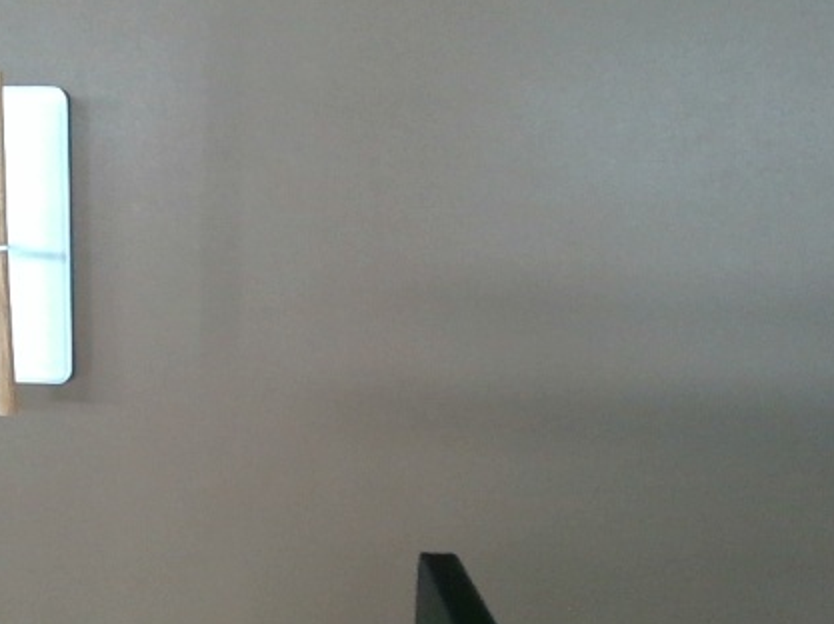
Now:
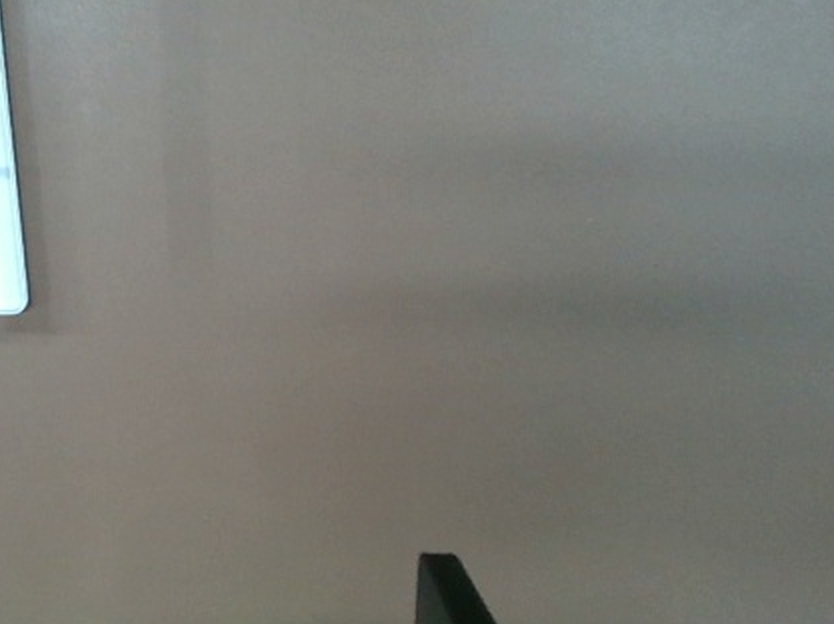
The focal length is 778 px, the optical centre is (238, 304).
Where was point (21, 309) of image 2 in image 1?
[65, 379]
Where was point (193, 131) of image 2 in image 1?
[228, 228]
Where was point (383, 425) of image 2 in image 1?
[388, 499]
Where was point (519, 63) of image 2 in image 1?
[508, 181]
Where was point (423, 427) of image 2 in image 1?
[425, 502]
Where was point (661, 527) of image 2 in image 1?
[646, 606]
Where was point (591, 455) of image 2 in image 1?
[579, 533]
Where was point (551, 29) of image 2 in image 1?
[535, 154]
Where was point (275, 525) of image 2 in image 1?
[286, 593]
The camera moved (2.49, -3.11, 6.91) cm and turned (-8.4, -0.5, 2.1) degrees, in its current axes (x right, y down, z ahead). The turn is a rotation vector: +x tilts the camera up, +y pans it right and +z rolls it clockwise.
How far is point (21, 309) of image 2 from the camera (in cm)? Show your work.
Same point in image 1: (65, 379)
Lens distortion: small
Corrected for the turn = (65, 379) rotated by (8.4, 0.5, -2.1) degrees = (74, 271)
Disparity in x = 74 − 21 = 53 px
Pixels from centre = 74 − 238 = -164 px
Depth = (focal length × move right − pixels from centre × move ahead) / disparity = (778 × 2.49 − (-164) × 6.91) / 53 = (1937.22 − (-1133.24)) / 53 = 3070.46 / 53 = 57.9 cm
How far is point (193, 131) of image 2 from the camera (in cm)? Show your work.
Same point in image 1: (228, 228)
Lens distortion: small
Corrected for the turn = (228, 228) rotated by (8.4, 0.5, -2.1) degrees = (230, 111)
Disparity in x = 230 − 193 = 37 px
Pixels from centre = 230 − 238 = -8 px
Depth = (focal length × move right − pixels from centre × move ahead) / disparity = (778 × 2.49 − (-8) × 6.91) / 37 = (1937.22 − (-55.28)) / 37 = 1992.5 / 37 = 53.9 cm
